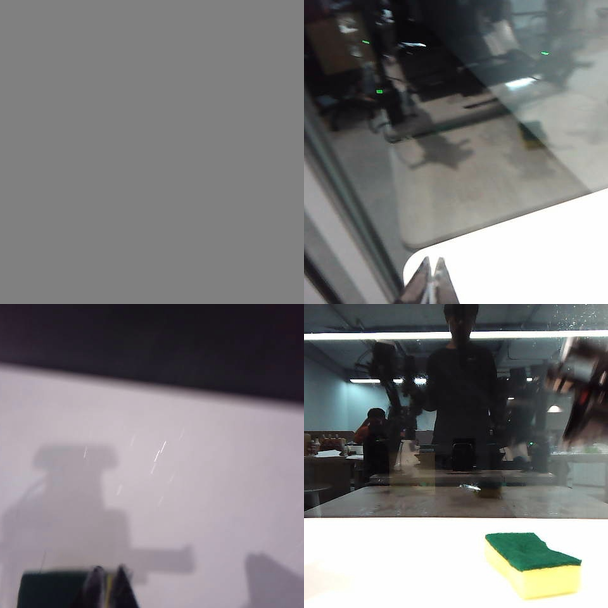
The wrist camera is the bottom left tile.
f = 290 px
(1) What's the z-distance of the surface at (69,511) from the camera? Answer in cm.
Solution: The depth is 27.4 cm.
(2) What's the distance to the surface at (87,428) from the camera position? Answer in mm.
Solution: That's 321 mm.
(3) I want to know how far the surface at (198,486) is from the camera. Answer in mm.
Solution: About 276 mm.
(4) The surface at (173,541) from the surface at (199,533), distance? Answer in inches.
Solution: Roughly 1.0 in in a straight line.
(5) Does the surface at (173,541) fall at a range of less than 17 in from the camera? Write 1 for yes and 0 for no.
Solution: 1
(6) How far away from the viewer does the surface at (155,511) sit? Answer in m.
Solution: About 0.269 m.
